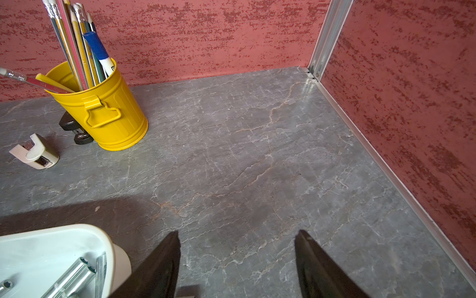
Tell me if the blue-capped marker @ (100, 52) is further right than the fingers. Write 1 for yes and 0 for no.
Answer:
0
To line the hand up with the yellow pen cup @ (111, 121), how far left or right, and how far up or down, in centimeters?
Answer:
left by 19.1 centimetres, then up by 0.5 centimetres
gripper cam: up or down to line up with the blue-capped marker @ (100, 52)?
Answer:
up
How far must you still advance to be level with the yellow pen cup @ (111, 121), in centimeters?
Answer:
about 17.8 centimetres
